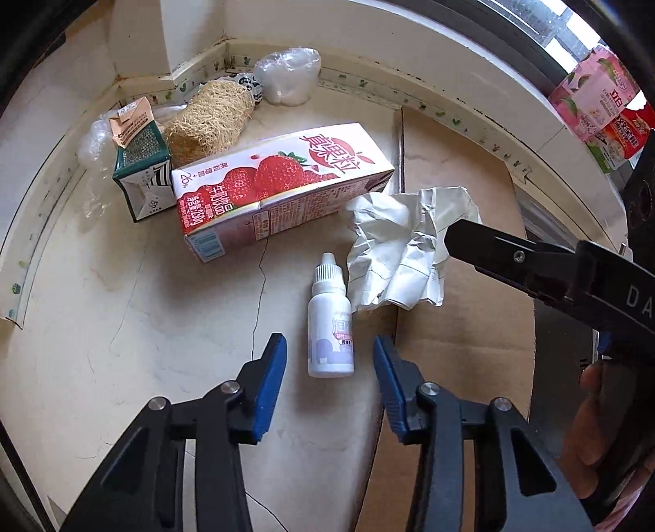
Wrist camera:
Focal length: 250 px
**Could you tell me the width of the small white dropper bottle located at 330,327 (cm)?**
2.2 centimetres

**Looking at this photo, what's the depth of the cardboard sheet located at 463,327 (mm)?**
157 millimetres

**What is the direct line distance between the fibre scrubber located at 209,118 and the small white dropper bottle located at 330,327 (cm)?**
14.9 centimetres

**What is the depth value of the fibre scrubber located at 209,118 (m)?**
0.127 metres

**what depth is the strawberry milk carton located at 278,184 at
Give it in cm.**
13.0 centimetres

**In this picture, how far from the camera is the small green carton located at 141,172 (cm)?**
10.5 centimetres

